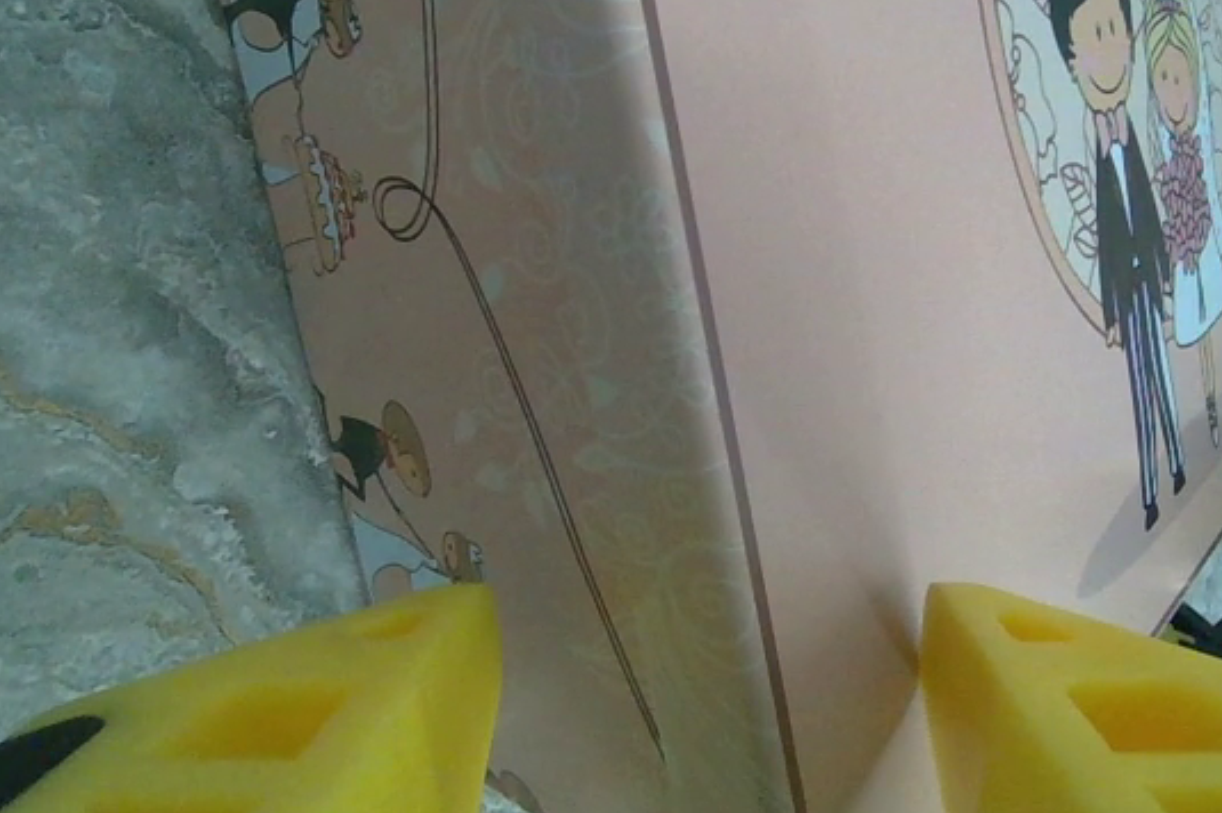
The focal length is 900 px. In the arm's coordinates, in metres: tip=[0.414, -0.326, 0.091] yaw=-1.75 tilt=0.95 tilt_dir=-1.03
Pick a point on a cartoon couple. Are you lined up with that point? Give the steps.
Cartoon couple: at (1150, 266)
Going straight down, the gripper lands at: (709, 633)
Gap right in the image ≈ 0.095 m
Gap up in the image ≈ 0.048 m
Image right, in the arm's axes = (cos(yaw), sin(yaw)) = (cos(-1.75), sin(-1.75)) = (-0.178, -0.984)
Image up, in the arm's axes = (-sin(yaw), cos(yaw)) = (0.984, -0.178)
Move = gap right × image right + gap up × image up = 0.095 × (-0.178, -0.984) + 0.048 × (0.984, -0.178) = (0.030, -0.102) m
Target = tip + move = (0.414, -0.326) + (0.030, -0.102) = (0.444, -0.428) m
Length of the move = √(0.030² + (-0.102)²) = 0.106 m
Lined up (within 0.02 m)? 0.106 ≥ 0.02, so no
